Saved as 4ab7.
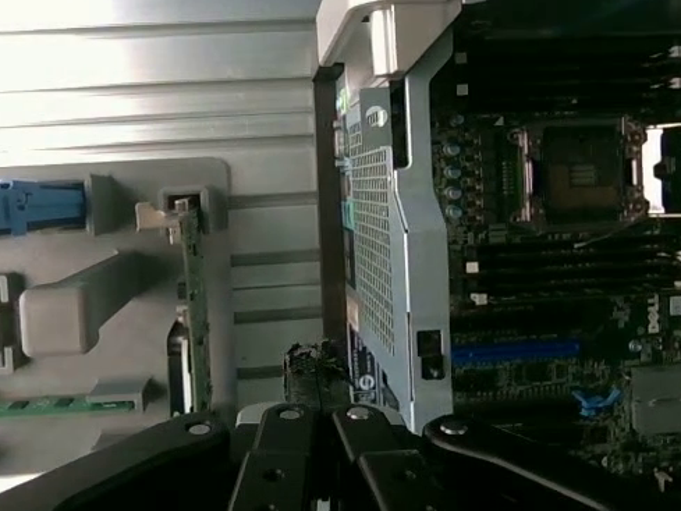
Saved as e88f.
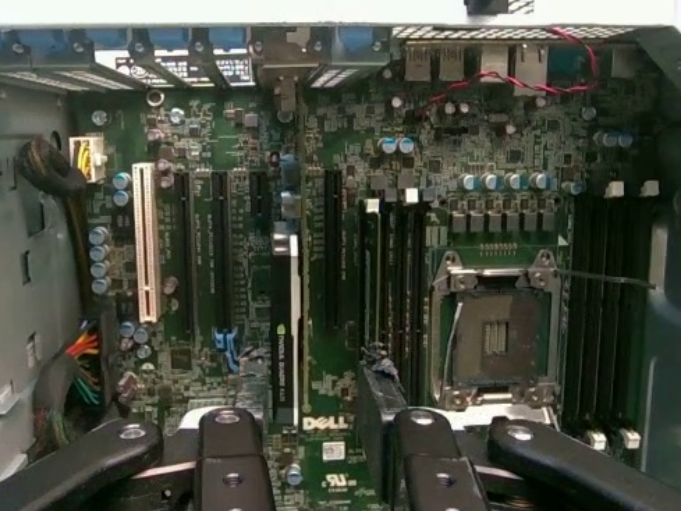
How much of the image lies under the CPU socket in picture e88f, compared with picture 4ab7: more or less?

less

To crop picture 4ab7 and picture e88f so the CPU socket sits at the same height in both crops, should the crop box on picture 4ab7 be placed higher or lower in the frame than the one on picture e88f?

higher

